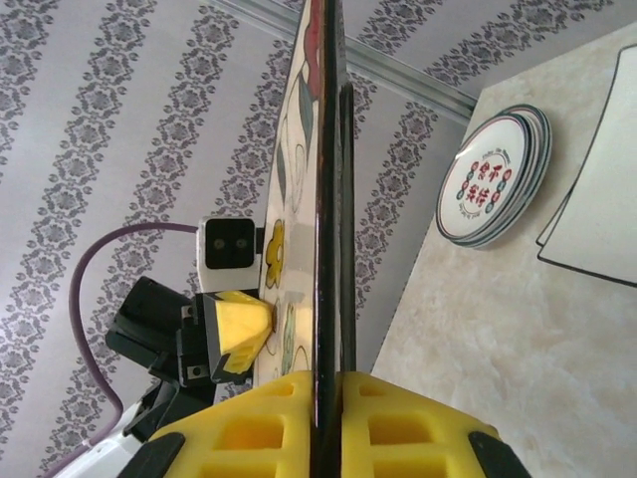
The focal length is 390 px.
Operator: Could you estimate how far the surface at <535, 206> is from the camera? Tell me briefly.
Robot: Measured from the camera, the surface at <535, 206> is 18.1 inches away.
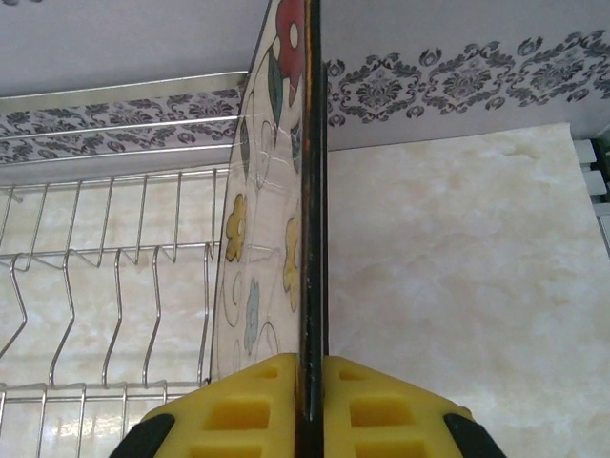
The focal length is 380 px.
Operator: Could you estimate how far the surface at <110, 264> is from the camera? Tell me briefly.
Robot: Measured from the camera, the surface at <110, 264> is 12.5 inches away.
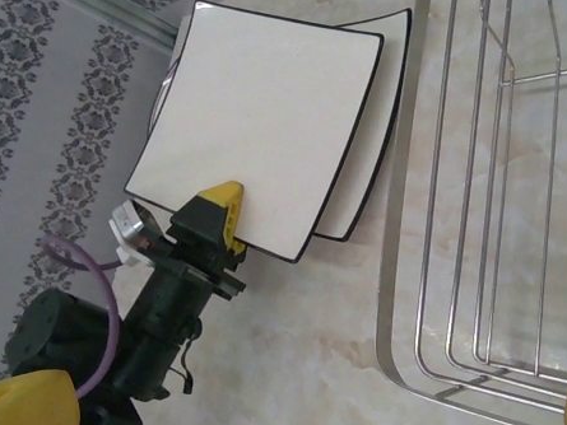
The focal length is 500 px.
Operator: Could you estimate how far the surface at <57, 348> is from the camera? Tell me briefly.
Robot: Measured from the camera, the surface at <57, 348> is 14.7 inches away.
